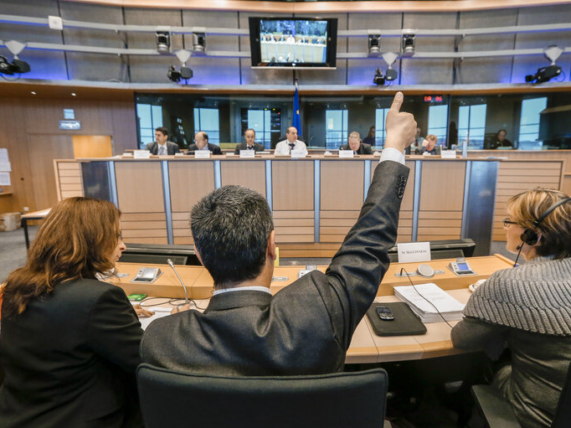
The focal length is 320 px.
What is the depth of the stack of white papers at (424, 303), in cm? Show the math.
Opposite edges: (394, 287), (461, 317)
True span across the view ~ 34.2 cm
Apparent span = sqrt((461 - 394)**2 + (317 - 287)**2) = 73 px
Depth = focal length * true span / apparent span = 320 * 34.2 / 73 = 149.9 cm
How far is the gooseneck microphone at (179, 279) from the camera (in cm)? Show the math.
Opposite edges: (168, 258), (188, 302)
True span across the view ~ 23.8 cm
Apparent span = sqrt((188 - 168)**2 + (302 - 258)**2) = 48 px
Depth = focal length * true span / apparent span = 320 * 23.8 / 48 = 158.7 cm
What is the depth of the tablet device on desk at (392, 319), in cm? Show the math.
Opposite edges: (368, 321), (420, 318)
True span across the view ~ 21.3 cm
Apparent span = sqrt((420 - 368)**2 + (321 - 318)**2) = 52 px
Depth = focal length * true span / apparent span = 320 * 21.3 / 52 = 131.1 cm
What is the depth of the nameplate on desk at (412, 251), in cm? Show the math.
Opposite edges: (397, 253), (430, 251)
True span across the view ~ 18.9 cm
Apparent span = sqrt((430 - 397)**2 + (253 - 251)**2) = 33 px
Depth = focal length * true span / apparent span = 320 * 18.9 / 33 = 183.3 cm
